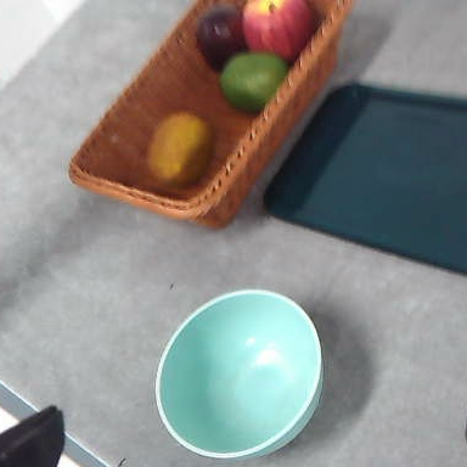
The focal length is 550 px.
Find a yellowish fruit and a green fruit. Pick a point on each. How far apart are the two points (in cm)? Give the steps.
Yellowish fruit: at (178, 148), depth ≈ 51.0 cm
Green fruit: at (253, 78), depth ≈ 51.5 cm
Difference across the image ≈ 9.7 cm
Depth difference = 51.5 − 51.0 = 0.5 cm
Distance = √(difference across the image² + depth difference²) = √(9.7² + 0.5²) = 9.7 cm
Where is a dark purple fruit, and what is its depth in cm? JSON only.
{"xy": [220, 32], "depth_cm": 55.8}
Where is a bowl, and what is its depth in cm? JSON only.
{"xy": [238, 371], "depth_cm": 42.3}
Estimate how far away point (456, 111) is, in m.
0.481
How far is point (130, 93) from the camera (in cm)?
56.8
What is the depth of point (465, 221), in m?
0.423
